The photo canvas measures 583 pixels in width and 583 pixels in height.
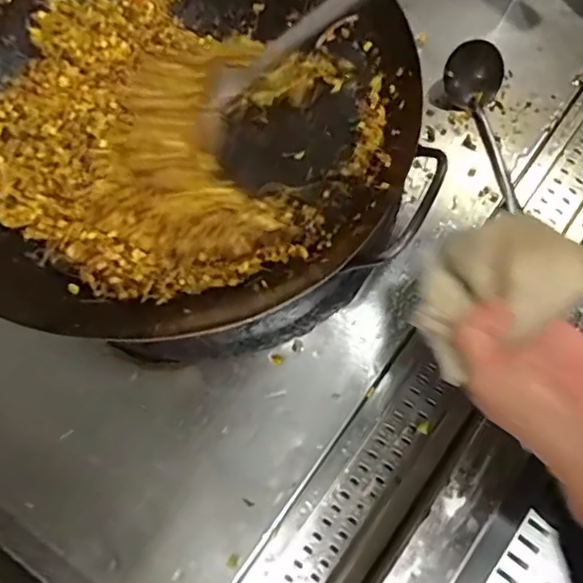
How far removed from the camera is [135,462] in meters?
0.556

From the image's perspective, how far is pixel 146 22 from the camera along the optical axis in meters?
0.521

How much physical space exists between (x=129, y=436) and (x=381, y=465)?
24.5cm

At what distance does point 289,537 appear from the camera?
54.1 cm

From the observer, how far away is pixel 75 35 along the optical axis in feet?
1.670

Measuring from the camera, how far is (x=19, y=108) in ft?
1.635

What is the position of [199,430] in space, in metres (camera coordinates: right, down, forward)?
(-0.085, 0.134, 0.559)

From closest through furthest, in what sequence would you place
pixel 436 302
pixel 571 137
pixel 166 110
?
pixel 436 302, pixel 166 110, pixel 571 137

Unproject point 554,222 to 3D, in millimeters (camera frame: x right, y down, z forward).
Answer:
(295, -77, 578)

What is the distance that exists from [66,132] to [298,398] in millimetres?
315

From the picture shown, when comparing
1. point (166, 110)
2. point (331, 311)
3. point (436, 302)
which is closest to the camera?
point (436, 302)

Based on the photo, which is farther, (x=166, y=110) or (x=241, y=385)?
(x=241, y=385)

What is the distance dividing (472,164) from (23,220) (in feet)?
1.403

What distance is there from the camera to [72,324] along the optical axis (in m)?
0.401

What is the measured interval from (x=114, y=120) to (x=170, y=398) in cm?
26.4

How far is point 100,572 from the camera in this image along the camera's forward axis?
55.2 centimetres

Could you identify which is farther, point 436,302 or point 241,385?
point 241,385

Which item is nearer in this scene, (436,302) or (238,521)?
(436,302)

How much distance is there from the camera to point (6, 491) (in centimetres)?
55.7

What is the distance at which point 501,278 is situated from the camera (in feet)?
1.074

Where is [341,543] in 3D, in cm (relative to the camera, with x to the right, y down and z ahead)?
(5.1, 24.2, 53.8)

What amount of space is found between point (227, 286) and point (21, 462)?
0.927ft

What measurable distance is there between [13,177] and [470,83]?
1.460ft
